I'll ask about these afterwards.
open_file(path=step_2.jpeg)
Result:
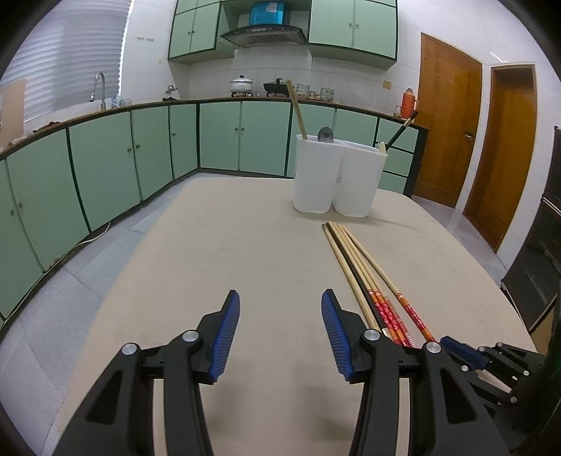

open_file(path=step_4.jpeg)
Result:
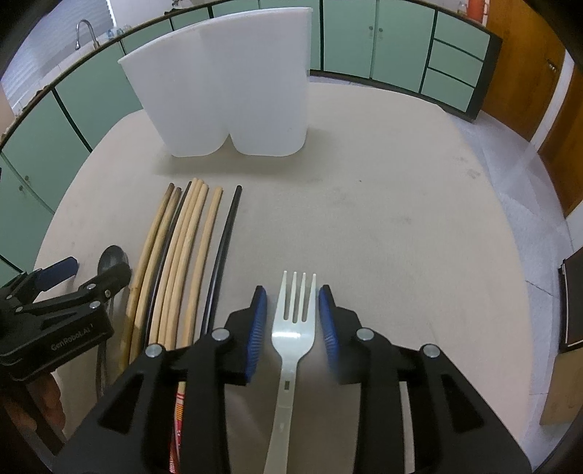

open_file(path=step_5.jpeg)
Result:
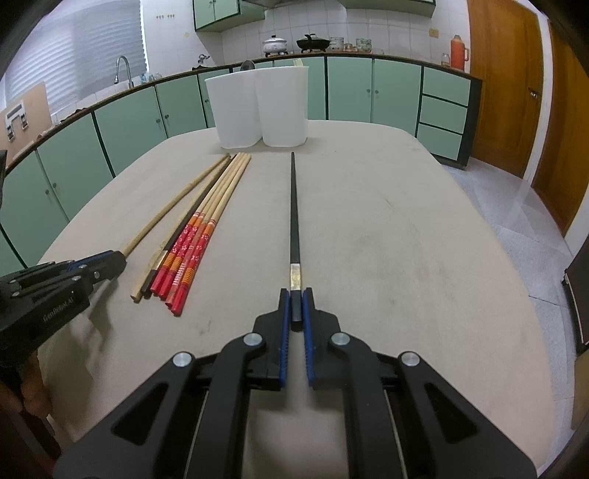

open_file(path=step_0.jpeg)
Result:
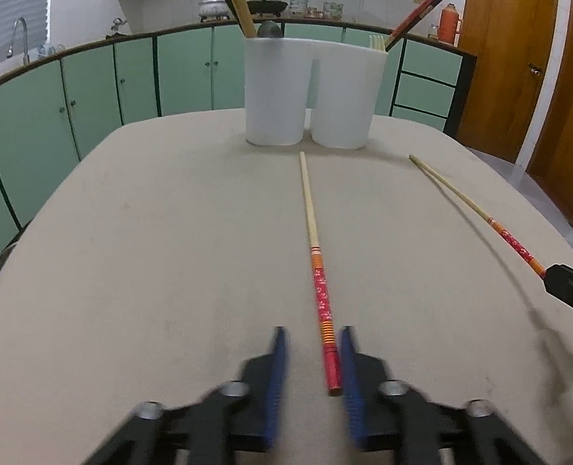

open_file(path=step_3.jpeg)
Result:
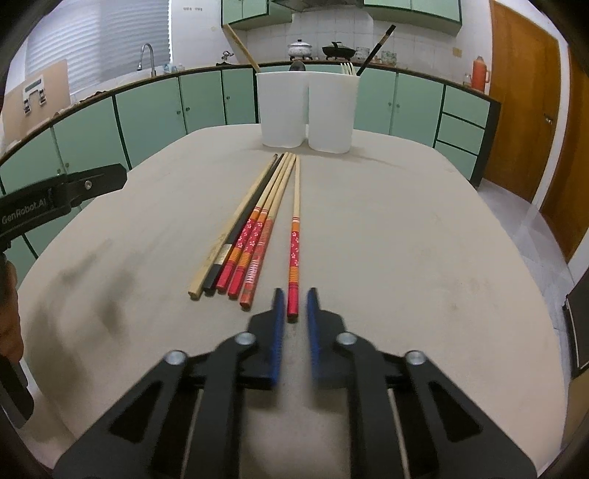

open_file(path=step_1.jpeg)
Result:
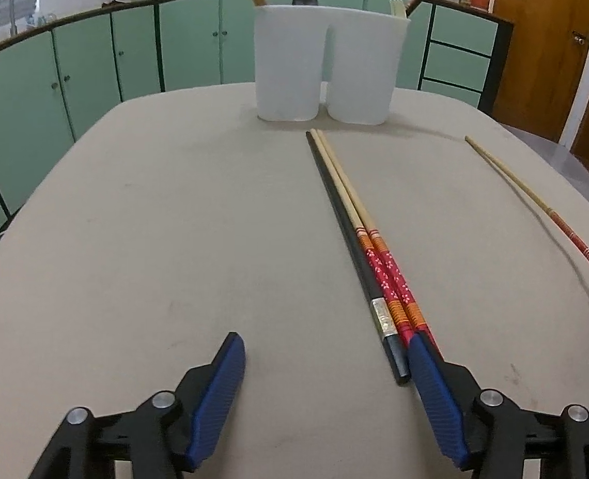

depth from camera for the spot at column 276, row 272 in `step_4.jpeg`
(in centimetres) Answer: about 14.2 cm
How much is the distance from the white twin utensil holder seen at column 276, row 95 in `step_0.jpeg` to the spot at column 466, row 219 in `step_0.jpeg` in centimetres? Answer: about 22.3 cm
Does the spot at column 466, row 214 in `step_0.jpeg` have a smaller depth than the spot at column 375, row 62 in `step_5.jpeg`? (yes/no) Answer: yes
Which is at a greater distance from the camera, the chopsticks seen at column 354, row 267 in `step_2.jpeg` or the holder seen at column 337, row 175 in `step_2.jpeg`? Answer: the holder
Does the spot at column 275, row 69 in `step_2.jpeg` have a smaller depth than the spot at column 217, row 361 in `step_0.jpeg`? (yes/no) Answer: no
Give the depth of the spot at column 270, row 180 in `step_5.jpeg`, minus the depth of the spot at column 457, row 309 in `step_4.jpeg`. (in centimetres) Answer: 11.8 cm
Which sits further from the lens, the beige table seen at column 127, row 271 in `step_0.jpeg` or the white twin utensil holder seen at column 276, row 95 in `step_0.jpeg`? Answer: the white twin utensil holder
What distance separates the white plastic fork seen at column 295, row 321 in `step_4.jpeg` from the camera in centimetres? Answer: about 12.4 cm
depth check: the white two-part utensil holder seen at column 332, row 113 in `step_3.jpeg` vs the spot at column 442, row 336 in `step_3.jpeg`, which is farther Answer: the white two-part utensil holder seen at column 332, row 113 in `step_3.jpeg`
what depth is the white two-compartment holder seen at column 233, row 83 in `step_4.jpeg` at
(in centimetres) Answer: about 12.8 cm
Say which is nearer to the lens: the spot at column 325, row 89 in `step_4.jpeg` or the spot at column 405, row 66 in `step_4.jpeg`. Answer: the spot at column 325, row 89 in `step_4.jpeg`
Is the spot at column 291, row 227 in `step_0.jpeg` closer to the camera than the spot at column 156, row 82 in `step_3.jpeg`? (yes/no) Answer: yes
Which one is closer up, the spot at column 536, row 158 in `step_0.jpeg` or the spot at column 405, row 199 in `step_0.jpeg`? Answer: the spot at column 405, row 199 in `step_0.jpeg`
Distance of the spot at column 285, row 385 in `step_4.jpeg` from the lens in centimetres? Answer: about 10.3 cm
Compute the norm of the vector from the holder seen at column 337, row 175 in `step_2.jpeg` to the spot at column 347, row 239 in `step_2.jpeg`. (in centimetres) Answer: about 10.8 cm
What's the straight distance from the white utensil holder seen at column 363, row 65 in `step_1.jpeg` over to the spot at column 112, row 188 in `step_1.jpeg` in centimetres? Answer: about 25.2 cm
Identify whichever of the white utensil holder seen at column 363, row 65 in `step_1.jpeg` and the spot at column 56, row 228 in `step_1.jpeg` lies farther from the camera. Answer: the white utensil holder seen at column 363, row 65 in `step_1.jpeg`
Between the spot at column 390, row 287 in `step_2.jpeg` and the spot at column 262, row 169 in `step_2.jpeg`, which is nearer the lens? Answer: the spot at column 390, row 287 in `step_2.jpeg`
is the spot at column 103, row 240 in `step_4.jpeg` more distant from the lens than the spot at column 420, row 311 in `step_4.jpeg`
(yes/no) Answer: yes
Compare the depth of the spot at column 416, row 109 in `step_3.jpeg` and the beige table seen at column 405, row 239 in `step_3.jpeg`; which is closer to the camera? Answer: the beige table seen at column 405, row 239 in `step_3.jpeg`
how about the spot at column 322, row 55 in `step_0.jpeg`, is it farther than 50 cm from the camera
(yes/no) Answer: no
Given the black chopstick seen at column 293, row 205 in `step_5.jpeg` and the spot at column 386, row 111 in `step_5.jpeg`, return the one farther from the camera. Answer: the spot at column 386, row 111 in `step_5.jpeg`
